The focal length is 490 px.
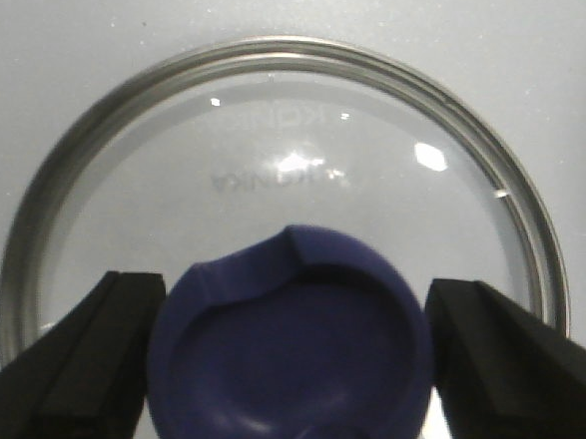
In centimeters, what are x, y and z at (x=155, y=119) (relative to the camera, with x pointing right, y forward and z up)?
(-4.6, 16.5, 3.4)

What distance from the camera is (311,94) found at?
0.540 feet

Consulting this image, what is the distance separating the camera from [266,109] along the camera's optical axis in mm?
165

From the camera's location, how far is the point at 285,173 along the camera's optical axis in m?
0.165

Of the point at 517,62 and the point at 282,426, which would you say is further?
the point at 517,62

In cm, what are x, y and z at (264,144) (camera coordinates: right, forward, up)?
(-1.0, 16.5, 2.6)

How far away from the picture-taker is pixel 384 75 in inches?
6.35

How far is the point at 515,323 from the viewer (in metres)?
0.086

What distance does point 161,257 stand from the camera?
0.165 metres

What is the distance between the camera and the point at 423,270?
16.6cm

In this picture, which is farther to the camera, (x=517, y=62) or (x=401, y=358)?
(x=517, y=62)

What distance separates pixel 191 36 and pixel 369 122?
2.65 inches

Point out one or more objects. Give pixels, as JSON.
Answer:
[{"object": "glass lid", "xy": [279, 128]}]

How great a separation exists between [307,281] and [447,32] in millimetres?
110

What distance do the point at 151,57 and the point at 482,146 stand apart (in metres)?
0.115

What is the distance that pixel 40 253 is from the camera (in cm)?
16.4

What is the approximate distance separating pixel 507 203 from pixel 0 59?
0.577 feet
